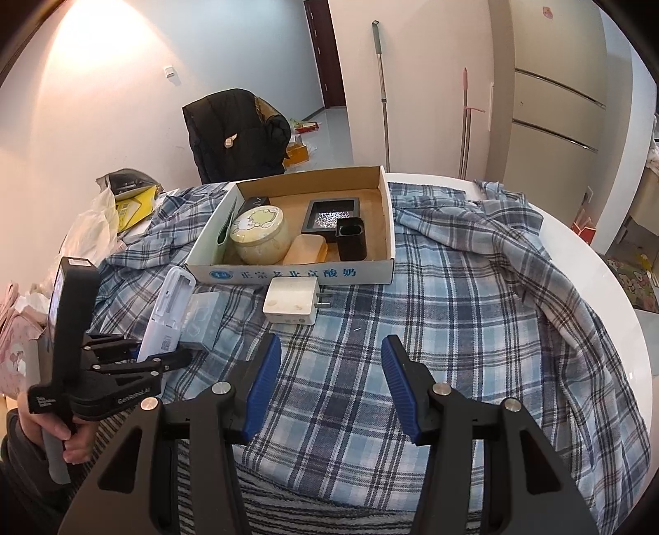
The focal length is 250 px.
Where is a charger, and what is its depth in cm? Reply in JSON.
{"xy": [293, 301], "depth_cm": 23.7}
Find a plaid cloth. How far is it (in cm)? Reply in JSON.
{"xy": [453, 329], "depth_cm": 21.1}
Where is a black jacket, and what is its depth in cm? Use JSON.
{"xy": [235, 132], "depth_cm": 124.2}
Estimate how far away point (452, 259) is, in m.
0.266
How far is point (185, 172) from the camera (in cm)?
170.1
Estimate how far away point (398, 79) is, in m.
1.121
